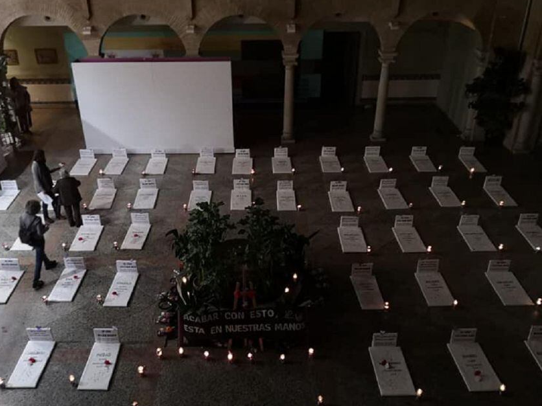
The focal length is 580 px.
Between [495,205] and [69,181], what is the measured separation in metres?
9.92

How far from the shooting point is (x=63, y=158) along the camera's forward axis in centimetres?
1653

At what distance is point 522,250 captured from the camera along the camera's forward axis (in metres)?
12.4

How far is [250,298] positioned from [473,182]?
27.7 feet

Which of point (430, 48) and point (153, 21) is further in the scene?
point (430, 48)

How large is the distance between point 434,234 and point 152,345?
6700mm

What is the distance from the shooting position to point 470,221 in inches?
513

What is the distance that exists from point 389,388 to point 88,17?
41.8 ft

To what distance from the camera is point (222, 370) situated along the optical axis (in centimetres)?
915

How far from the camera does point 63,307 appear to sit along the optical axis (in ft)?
34.3

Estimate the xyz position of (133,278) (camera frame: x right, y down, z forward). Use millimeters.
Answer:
(-2686, 1478, 11158)

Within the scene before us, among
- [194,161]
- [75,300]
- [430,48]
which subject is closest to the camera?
[75,300]

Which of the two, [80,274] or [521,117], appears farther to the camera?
[521,117]

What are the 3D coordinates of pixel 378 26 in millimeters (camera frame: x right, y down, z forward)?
(2987, -4934, 16509)

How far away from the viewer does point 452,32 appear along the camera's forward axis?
19.1 metres

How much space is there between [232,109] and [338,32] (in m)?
6.04

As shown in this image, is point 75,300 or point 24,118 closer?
point 75,300

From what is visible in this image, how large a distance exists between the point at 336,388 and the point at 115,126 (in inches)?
426

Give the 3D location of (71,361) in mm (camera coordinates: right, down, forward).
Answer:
(-3248, 2586, 9241)

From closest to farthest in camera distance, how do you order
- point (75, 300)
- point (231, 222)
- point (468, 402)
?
1. point (468, 402)
2. point (75, 300)
3. point (231, 222)

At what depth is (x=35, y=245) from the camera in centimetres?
1072

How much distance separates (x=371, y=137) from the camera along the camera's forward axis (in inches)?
702

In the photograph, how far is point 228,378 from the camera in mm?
8975
